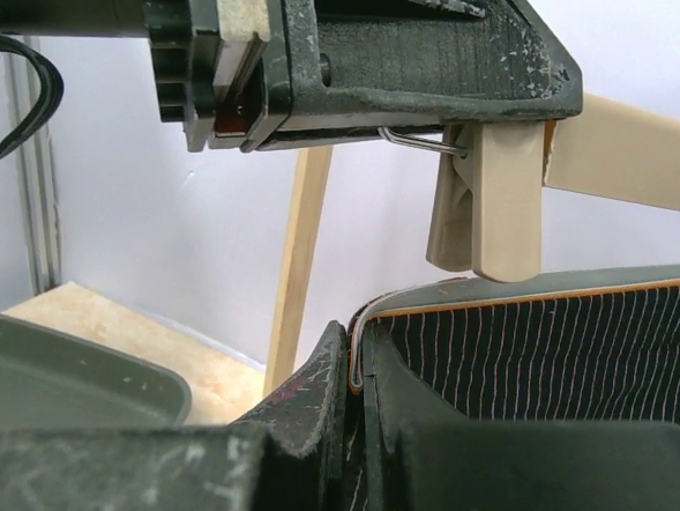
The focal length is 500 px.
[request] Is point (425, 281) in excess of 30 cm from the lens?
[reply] yes
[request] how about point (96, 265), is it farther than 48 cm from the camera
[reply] yes
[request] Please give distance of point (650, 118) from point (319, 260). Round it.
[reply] approximately 51 cm
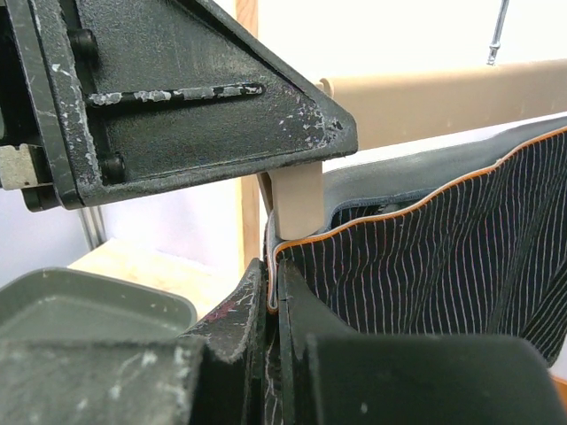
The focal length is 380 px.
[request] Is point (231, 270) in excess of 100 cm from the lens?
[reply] no
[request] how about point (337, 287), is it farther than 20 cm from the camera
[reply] no
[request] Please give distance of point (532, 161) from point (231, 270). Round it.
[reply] approximately 63 cm
